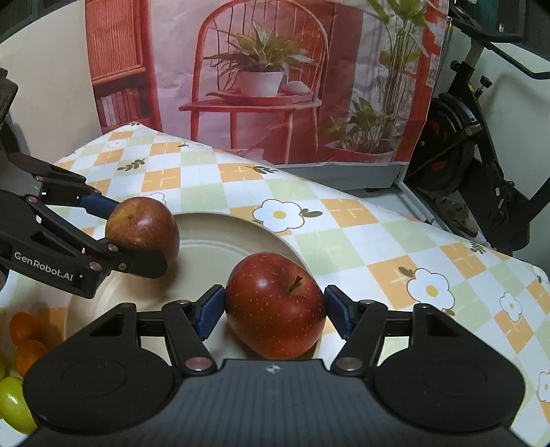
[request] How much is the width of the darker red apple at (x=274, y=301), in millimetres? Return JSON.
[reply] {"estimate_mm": 58}
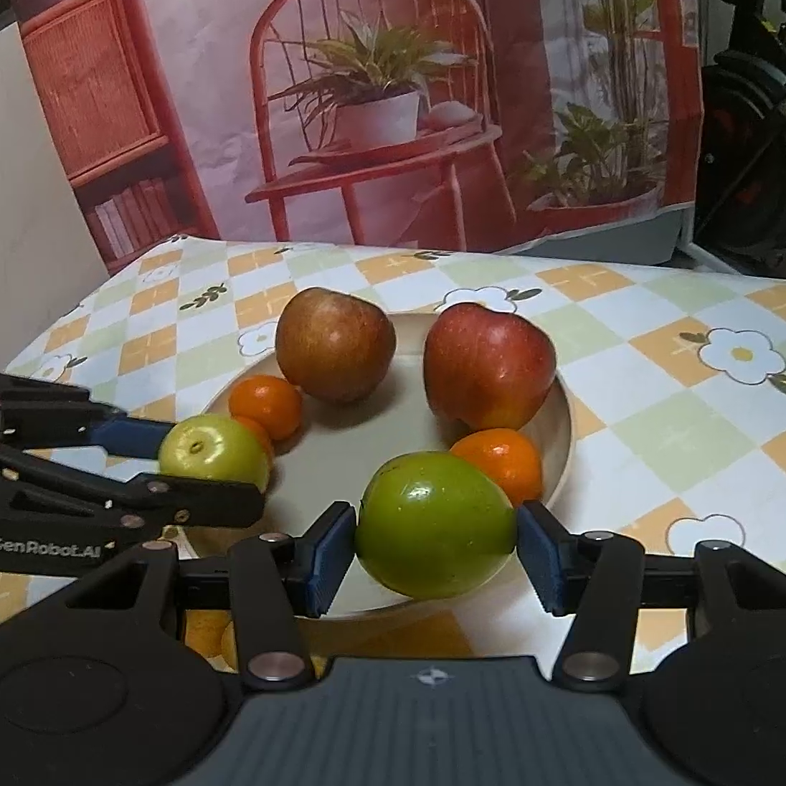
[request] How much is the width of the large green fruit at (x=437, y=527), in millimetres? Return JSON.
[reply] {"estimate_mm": 40}
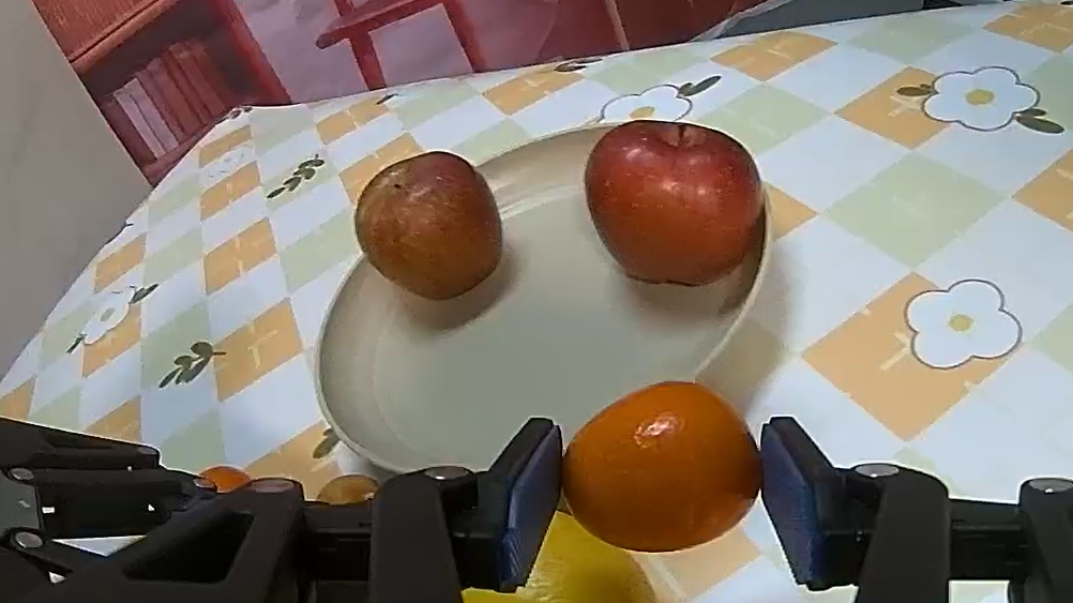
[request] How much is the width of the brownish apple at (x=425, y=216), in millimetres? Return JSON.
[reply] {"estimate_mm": 60}
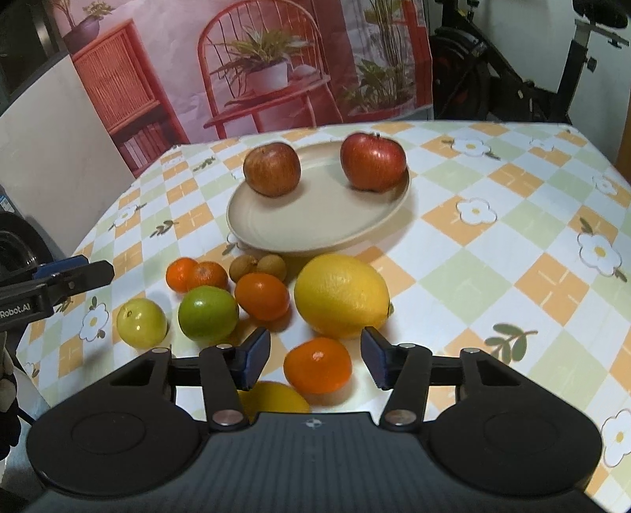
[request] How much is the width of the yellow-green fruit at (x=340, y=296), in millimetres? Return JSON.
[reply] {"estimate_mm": 60}
